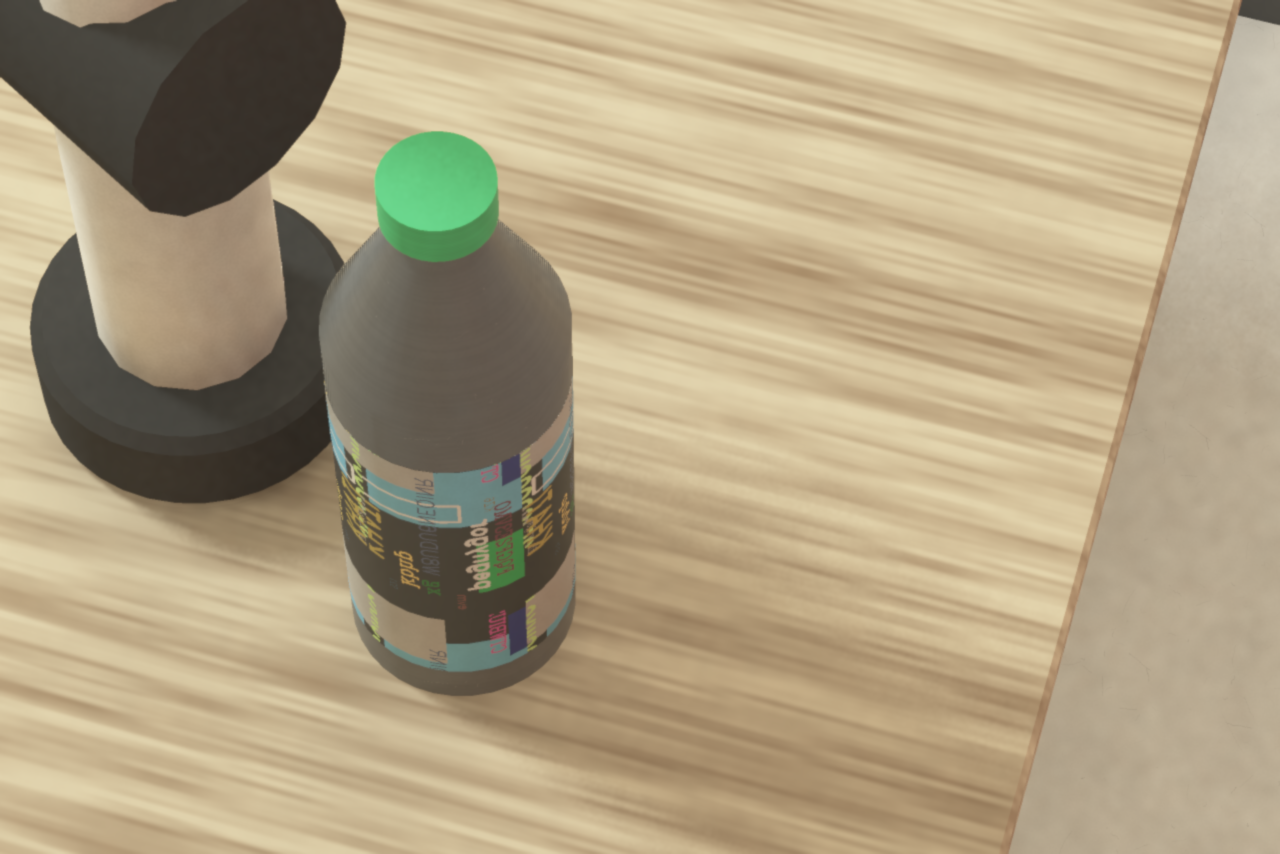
- distance from the surface at (233, 393) to the bottle located at (452, 428): 15 cm
- d(the surface at (375, 424), the surface at (27, 413)): 20 cm
- the bottle located at (452, 428) or the surface at (579, 449) in front: the bottle located at (452, 428)
